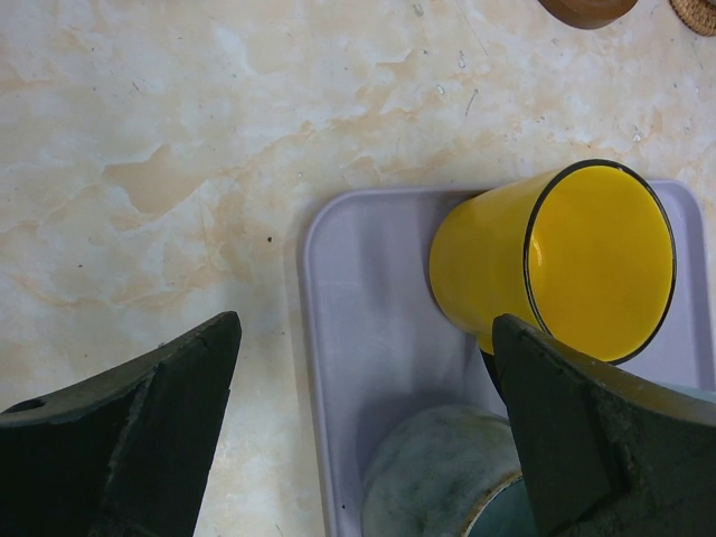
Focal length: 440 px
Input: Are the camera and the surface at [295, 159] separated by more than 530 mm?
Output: No.
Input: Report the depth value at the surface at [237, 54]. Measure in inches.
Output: 8.4 in.
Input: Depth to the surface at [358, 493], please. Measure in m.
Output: 0.230 m.
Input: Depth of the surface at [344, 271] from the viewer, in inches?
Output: 9.0 in.
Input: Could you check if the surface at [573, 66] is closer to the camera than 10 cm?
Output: No.
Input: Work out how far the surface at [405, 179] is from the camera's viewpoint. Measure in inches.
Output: 9.7 in.
